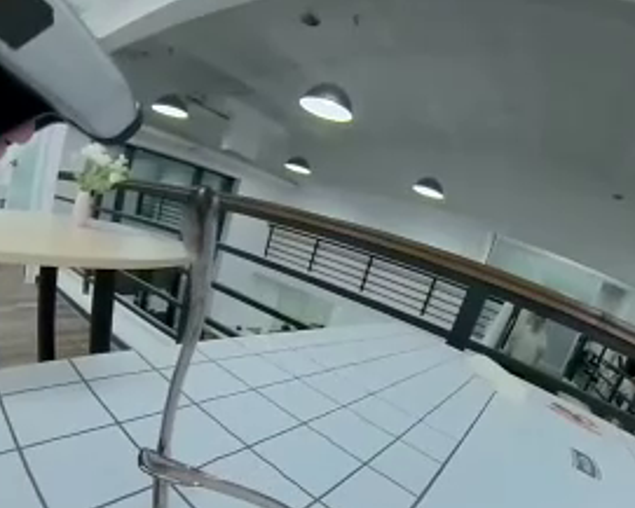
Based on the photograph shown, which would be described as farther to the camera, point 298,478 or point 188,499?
point 298,478

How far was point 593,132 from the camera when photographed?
3.26m

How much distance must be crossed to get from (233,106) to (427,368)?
5.70m

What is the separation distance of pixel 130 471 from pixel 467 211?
5.68 m

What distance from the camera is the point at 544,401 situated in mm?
593

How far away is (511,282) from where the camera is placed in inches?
35.93

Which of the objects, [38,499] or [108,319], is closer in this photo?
[38,499]

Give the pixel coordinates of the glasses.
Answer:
(174,394)

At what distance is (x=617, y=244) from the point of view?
3984mm

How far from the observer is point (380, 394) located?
39.4 cm

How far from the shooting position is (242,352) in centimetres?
41.4

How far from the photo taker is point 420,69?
369.6 cm

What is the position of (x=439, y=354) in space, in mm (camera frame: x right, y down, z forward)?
(257, 202, 696)

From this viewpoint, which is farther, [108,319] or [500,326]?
[500,326]

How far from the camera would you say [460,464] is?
27.1cm

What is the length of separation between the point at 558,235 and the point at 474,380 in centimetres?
499.5

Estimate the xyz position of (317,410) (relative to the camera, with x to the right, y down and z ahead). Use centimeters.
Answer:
(-0.2, 14.7, 31.3)

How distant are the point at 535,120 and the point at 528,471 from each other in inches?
171.00
